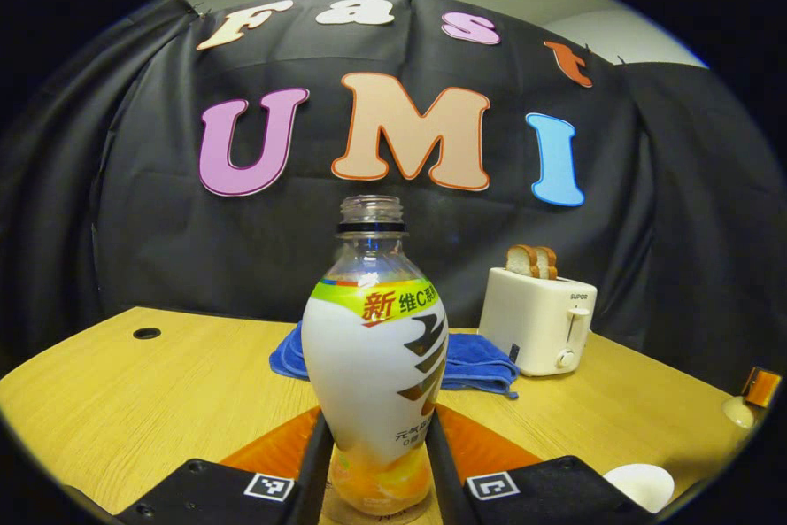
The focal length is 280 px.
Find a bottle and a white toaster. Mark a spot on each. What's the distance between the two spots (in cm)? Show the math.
Bottle: pixel (375, 323), depth ≈ 8.8 cm
White toaster: pixel (536, 314), depth ≈ 33.8 cm
Difference in the image plane ≈ 21.5 cm
Depth difference = 33.8 - 8.8 = 25.0 cm
Straight-line distance = √(difference in the image plane² + depth difference²) = √(21.5² + 25.0²) = 33.0 cm
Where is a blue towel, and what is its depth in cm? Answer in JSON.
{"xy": [482, 369], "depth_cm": 34.1}
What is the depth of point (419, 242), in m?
0.591
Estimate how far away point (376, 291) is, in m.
0.092
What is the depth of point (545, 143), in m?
0.558
